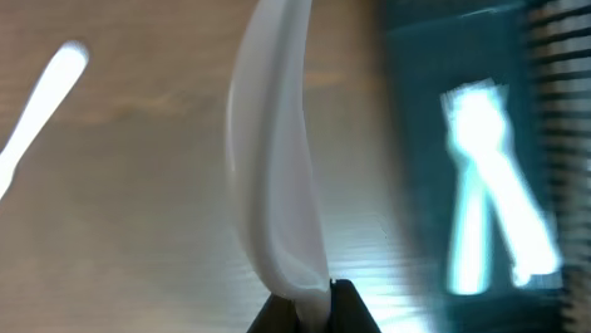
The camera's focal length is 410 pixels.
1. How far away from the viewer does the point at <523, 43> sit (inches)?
11.3 inches.
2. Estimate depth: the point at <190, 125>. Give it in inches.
12.3 inches.
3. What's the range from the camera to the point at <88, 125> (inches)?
12.4 inches.
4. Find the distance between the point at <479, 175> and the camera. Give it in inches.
12.0 inches.
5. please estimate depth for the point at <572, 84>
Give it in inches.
10.5 inches.
